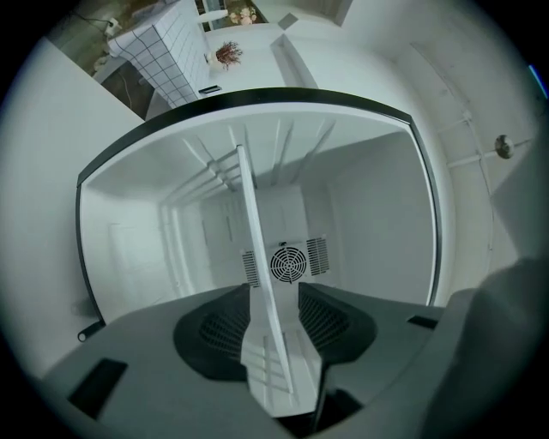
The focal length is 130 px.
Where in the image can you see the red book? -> I can't find the red book in this picture.
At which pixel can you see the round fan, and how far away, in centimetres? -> (290, 264), 28.3 centimeters
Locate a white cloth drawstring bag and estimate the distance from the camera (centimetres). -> There isn't a white cloth drawstring bag in this view.
